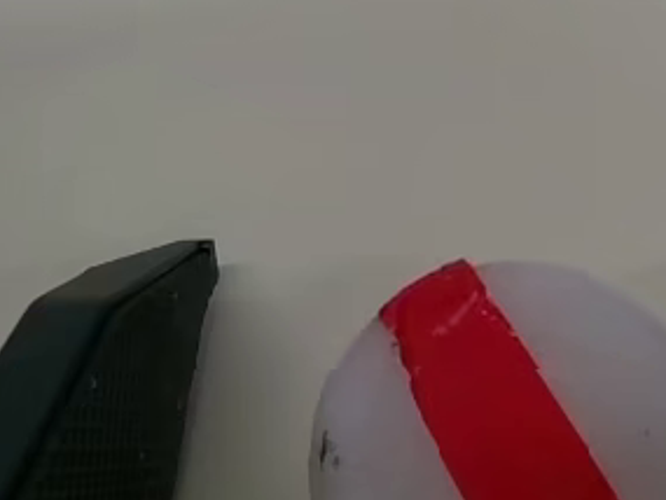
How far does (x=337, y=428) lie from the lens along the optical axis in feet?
0.27

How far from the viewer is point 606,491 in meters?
0.07

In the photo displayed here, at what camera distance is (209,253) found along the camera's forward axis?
0.09 meters

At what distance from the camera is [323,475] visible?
8.0 centimetres

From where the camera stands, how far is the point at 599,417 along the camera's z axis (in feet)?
0.26

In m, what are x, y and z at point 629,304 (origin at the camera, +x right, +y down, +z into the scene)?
(0.028, 0.005, 0.085)

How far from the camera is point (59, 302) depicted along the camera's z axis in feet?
0.26

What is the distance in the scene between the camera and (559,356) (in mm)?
82

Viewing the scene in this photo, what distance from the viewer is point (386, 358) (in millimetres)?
83

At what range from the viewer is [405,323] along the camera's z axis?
3.28 inches
